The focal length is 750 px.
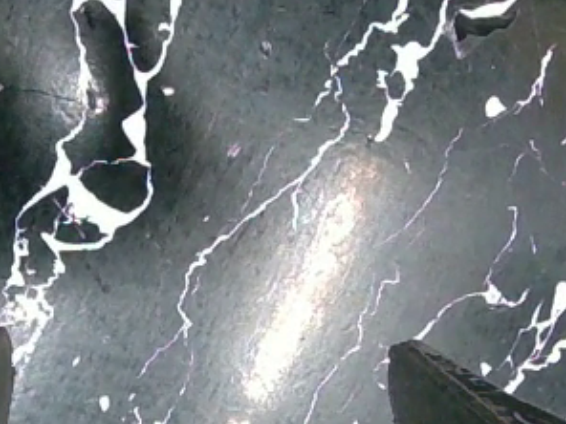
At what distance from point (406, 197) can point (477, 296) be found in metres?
0.044

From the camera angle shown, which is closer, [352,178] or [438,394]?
[438,394]

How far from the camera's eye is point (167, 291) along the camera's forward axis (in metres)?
0.191

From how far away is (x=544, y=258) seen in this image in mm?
236

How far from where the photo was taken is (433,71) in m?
0.202

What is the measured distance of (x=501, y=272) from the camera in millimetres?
231

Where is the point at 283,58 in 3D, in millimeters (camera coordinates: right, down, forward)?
(0, -37, 185)

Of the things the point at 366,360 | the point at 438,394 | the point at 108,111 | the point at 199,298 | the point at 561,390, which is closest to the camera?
the point at 438,394

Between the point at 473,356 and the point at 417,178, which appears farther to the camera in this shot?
the point at 473,356

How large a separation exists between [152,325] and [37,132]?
58mm

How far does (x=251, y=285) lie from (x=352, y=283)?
30mm

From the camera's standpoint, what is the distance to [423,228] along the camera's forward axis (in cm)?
21.5

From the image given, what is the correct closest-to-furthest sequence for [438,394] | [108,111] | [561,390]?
[438,394] → [108,111] → [561,390]

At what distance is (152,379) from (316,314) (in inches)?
1.94

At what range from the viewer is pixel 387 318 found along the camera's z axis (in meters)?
0.220

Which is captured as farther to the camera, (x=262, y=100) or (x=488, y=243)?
(x=488, y=243)

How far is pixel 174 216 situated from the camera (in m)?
0.186

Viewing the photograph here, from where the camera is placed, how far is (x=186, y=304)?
194 millimetres

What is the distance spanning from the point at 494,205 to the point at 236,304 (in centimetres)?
8.1

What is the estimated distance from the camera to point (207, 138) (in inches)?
7.22

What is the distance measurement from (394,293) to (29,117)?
11.3cm

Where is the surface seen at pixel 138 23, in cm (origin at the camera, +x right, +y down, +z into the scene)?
(-3.3, -4.3, 16.9)

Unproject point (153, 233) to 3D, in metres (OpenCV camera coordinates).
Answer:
(-0.032, 0.006, 0.185)
